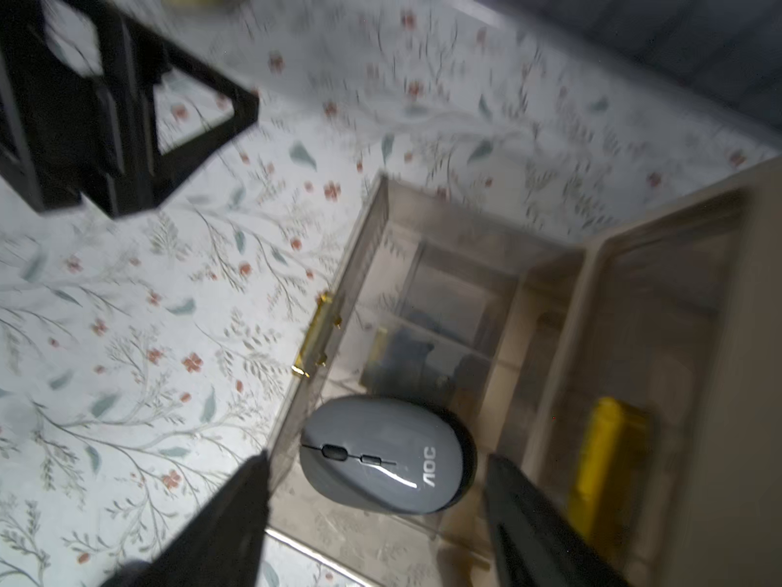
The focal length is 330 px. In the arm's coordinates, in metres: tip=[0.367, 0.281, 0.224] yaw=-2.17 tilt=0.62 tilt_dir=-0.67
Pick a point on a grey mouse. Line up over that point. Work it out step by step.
Grey mouse: pixel (387, 455)
Where the gripper would land: (374, 405)
Offset right in the image: about 0.008 m
Offset up in the image: about -0.026 m
Image right, in the arm's axes = (cos(yaw), sin(yaw)) = (cos(-2.17), sin(-2.17)) = (-0.564, -0.826)
Image up, in the arm's axes = (-sin(yaw), cos(yaw)) = (0.826, -0.564)
Move = offset right * image right + offset up * image up = 0.008 * (-0.564, -0.826) + (-0.026) * (0.826, -0.564) = (-0.026, 0.008) m
New position = tip + move = (0.367, 0.281) + (-0.026, 0.008) = (0.341, 0.289) m
Length of the move = sqrt((-0.026)^2 + 0.008^2) = 0.027 m
Already lined up (within 0.02 m)? 0.027 >= 0.02, so no
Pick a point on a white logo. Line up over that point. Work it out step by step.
White logo: pixel (429, 449)
Where the gripper would land: (374, 405)
Offset right in the image: about 0.034 m
Offset up in the image: about -0.023 m
Image right, in the arm's axes = (cos(yaw), sin(yaw)) = (cos(-2.17), sin(-2.17)) = (-0.564, -0.826)
Image up, in the arm's axes = (-sin(yaw), cos(yaw)) = (0.826, -0.564)
Move = offset right * image right + offset up * image up = 0.034 * (-0.564, -0.826) + (-0.023) * (0.826, -0.564) = (-0.038, -0.015) m
New position = tip + move = (0.367, 0.281) + (-0.038, -0.015) = (0.329, 0.266) m
Length of the move = sqrt((-0.038)^2 + (-0.015)^2) = 0.041 m
Already lined up (within 0.02 m)? 0.041 >= 0.02, so no
